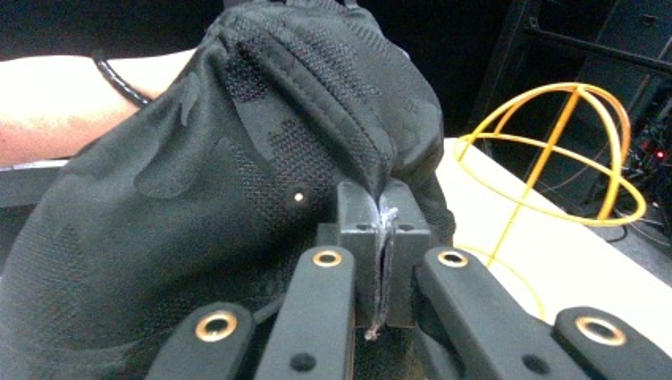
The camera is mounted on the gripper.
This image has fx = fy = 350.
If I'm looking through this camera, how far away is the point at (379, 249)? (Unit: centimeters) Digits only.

8.5

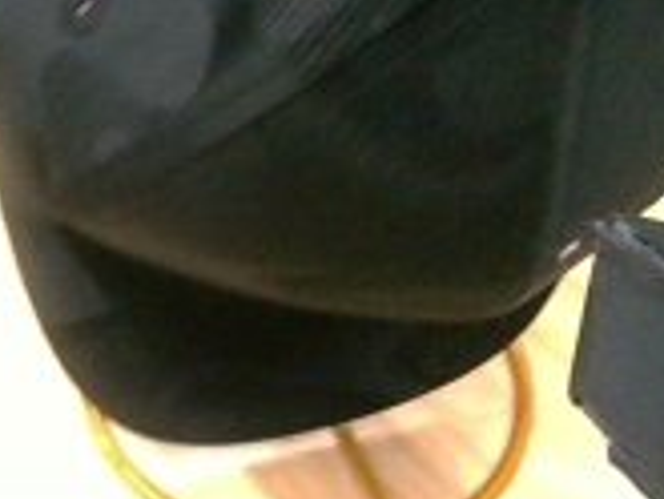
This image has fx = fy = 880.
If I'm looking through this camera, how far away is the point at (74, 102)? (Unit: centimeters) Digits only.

15.0

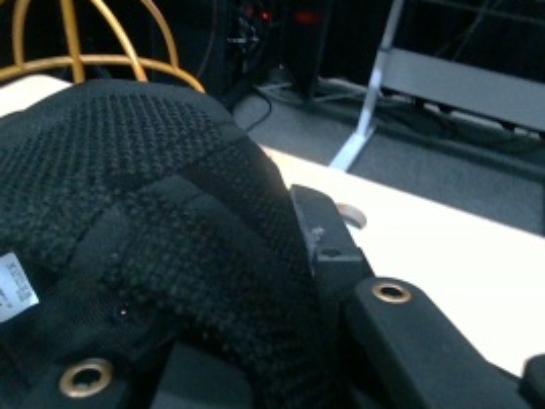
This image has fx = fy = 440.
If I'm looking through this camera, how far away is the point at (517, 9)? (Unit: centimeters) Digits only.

165.3

